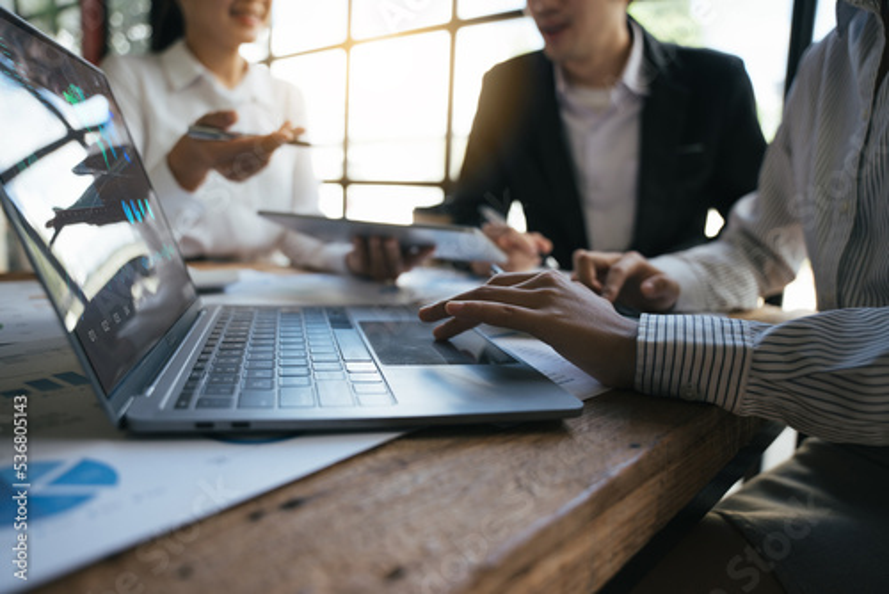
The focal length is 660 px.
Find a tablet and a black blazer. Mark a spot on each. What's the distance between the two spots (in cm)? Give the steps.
Tablet: at (402, 233), depth ≈ 70.0 cm
Black blazer: at (669, 166), depth ≈ 91.2 cm
Gap in the image plane ≈ 37.4 cm
Depth gap = 91.2 - 70.0 = 21.2 cm
Distance = √(gap in the image plane² + depth gap²) = √(37.4² + 21.2²) = 43.0 cm
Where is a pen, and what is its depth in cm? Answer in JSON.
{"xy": [226, 136], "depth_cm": 66.8}
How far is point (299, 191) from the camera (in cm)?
115.3
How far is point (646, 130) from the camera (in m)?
0.918
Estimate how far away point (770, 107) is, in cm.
96.9
